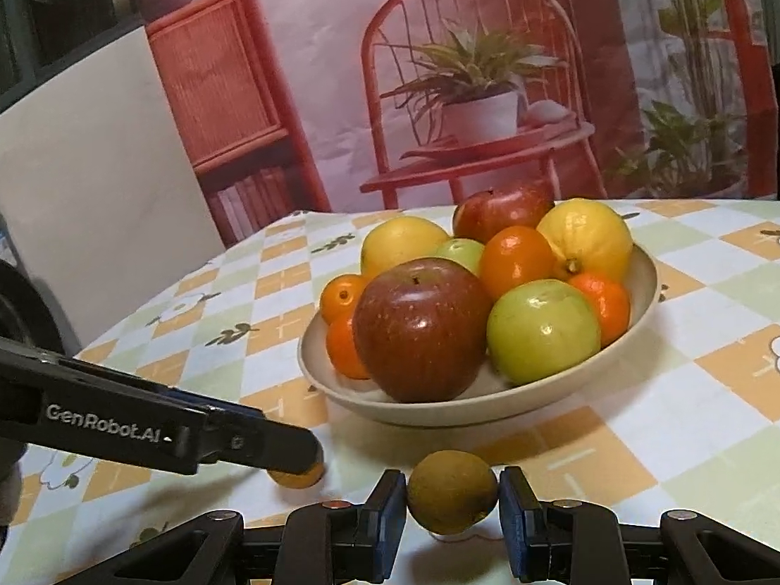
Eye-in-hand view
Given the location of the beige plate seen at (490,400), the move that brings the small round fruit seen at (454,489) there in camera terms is 1.3 cm to the right, 2.0 cm up and 5.6 cm forward.
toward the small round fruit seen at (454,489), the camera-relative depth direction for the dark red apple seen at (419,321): closer
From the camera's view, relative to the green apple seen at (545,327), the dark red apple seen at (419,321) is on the left.
